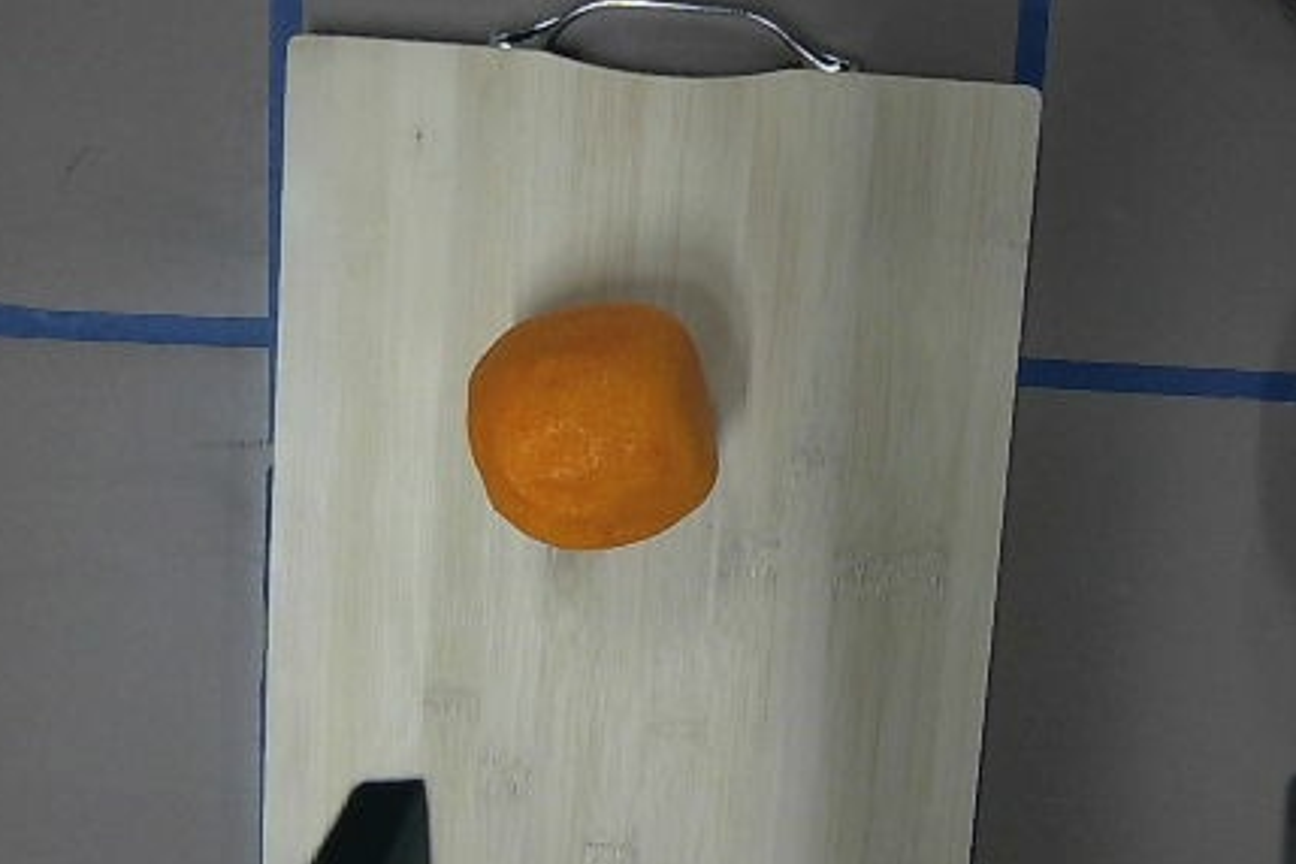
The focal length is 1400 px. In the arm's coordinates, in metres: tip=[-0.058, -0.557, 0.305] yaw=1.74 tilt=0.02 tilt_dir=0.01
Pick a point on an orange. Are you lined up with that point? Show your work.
Orange: at (593, 430)
Spot straight below the gripper: (777, 378)
Offset right in the image ≈ -0.054 m
Offset up in the image ≈ -0.004 m
Image right, in the arm's axes = (cos(yaw), sin(yaw)) = (cos(1.74), sin(1.74)) = (-0.168, 0.986)
Image up, in the arm's axes = (-sin(yaw), cos(yaw)) = (-0.986, -0.168)
Move = offset right * image right + offset up * image up = -0.054 * (-0.168, 0.986) + (-0.004) * (-0.986, -0.168) = (0.013, -0.053) m
Goal = tip + move = (-0.058, -0.557) + (0.013, -0.053) = (-0.045, -0.610) m
Distance to move = sqrt(0.013^2 + (-0.053)^2) = 0.055 m
Lined up (within 0.02 m)? 0.055 >= 0.02, so no
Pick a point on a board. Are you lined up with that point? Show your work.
Board: at (820, 678)
Spot straight below the gripper: (777, 378)
Offset right in the image ≈ 0.014 m
Offset up in the image ≈ -0.103 m
Image right, in the arm's axes = (cos(yaw), sin(yaw)) = (cos(1.74), sin(1.74)) = (-0.168, 0.986)
Image up, in the arm's axes = (-sin(yaw), cos(yaw)) = (-0.986, -0.168)
Move = offset right * image right + offset up * image up = 0.014 * (-0.168, 0.986) + (-0.103) * (-0.986, -0.168) = (0.099, 0.031) m
Goal = tip + move = (-0.058, -0.557) + (0.099, 0.031) = (0.041, -0.526) m
Distance to move = sqrt(0.099^2 + 0.031^2) = 0.104 m
Lined up (within 0.02 m)? 0.104 >= 0.02, so no
